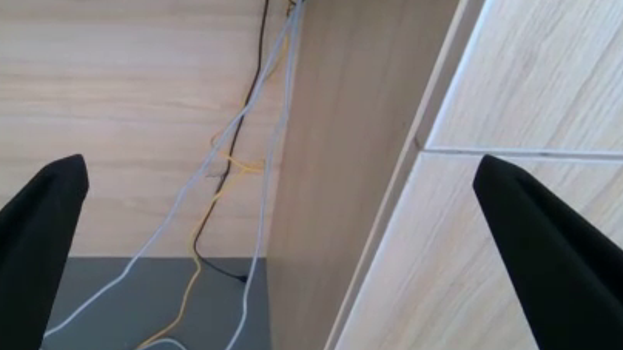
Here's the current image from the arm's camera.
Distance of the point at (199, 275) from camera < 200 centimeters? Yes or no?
yes
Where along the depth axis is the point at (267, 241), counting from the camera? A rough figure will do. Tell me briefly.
About 114 centimeters from the camera.
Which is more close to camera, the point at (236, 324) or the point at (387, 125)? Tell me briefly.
The point at (387, 125), by the look of it.
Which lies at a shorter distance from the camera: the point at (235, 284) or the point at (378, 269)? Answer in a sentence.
Pretty sure it's the point at (378, 269).
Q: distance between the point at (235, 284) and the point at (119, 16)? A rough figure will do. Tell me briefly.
About 63 centimeters, straight-line.
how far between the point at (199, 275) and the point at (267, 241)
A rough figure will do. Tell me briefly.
About 17 centimeters, straight-line.
